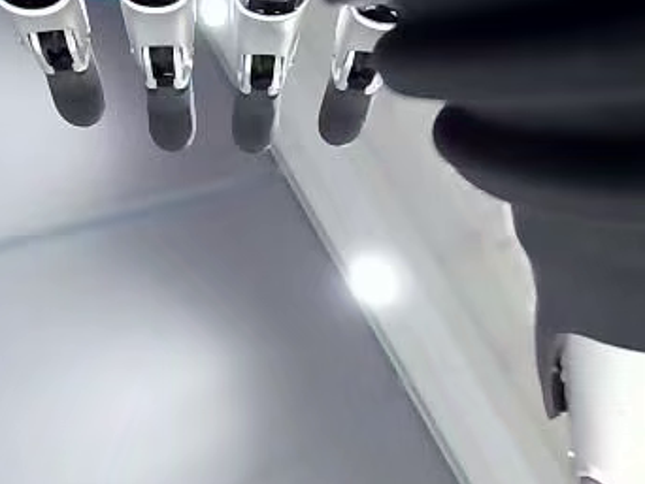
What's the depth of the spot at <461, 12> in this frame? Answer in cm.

~7.6 cm

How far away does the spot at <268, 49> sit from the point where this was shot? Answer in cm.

~15.7 cm

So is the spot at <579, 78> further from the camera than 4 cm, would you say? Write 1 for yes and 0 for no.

1

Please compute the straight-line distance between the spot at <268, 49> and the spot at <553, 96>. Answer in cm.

~9.7 cm

